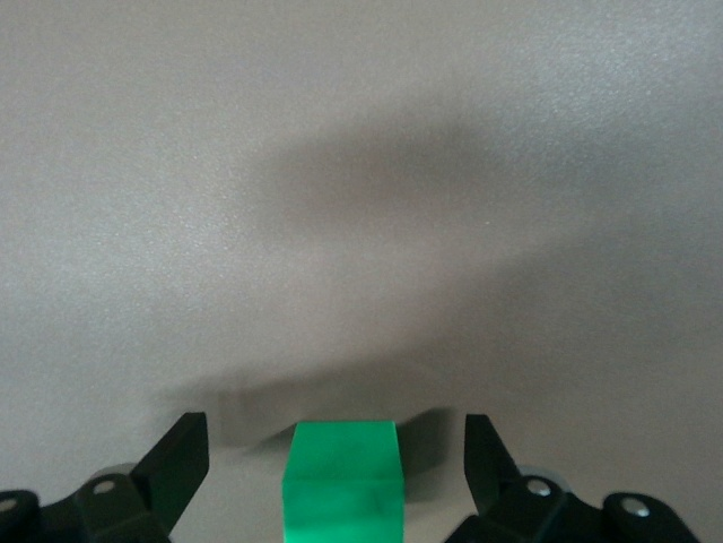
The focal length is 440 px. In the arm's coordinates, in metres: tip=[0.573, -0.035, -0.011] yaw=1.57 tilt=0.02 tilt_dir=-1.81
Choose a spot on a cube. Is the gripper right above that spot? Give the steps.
Cube: pixel (342, 479)
Where the gripper would land: (337, 442)
Offset right in the image: about 0.005 m
Offset up in the image: about 0.007 m, ignoring height (the point only appears below the landing spot because of the viewpoint)
Image right, in the arm's axes = (cos(yaw), sin(yaw)) = (cos(1.57), sin(1.57)) = (0.001, 1.000)
Image up, in the arm's axes = (-sin(yaw), cos(yaw)) = (-1.000, 0.001)
Move = offset right * image right + offset up * image up = 0.005 * (0.001, 1.000) + 0.007 * (-1.000, 0.001) = (-0.007, 0.005) m
Target = tip + move = (0.573, -0.035) + (-0.007, 0.005) = (0.566, -0.030) m
Length of the move = sqrt((-0.007)^2 + 0.005^2) = 0.009 m
Lined up (within 0.02 m)? 0.009 < 0.02, so yes
